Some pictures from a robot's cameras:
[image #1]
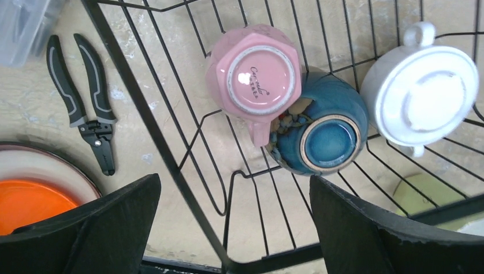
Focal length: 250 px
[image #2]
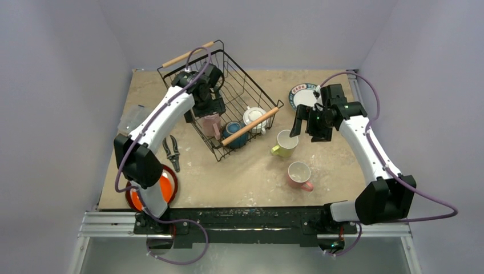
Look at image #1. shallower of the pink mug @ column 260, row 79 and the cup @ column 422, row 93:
The pink mug
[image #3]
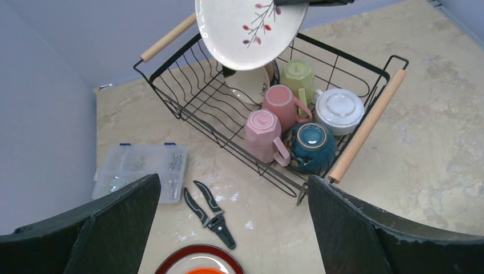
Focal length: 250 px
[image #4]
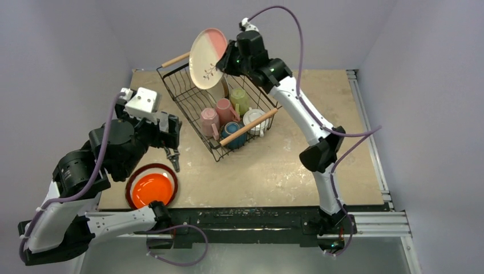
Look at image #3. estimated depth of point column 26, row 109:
498 millimeters
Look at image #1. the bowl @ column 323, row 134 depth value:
237 millimeters
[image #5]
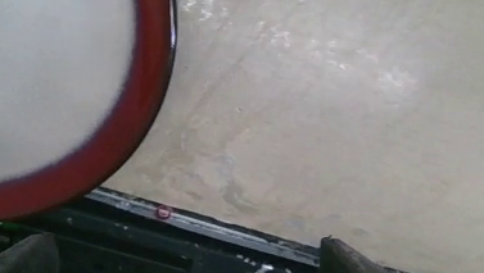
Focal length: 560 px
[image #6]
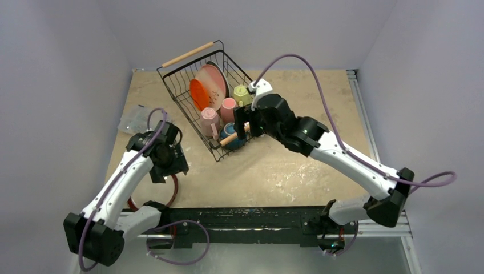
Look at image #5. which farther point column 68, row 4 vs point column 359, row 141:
Point column 359, row 141
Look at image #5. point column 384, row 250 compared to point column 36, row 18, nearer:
Point column 36, row 18
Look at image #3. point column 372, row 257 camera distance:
73 millimeters
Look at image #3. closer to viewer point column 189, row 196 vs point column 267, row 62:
Point column 267, row 62
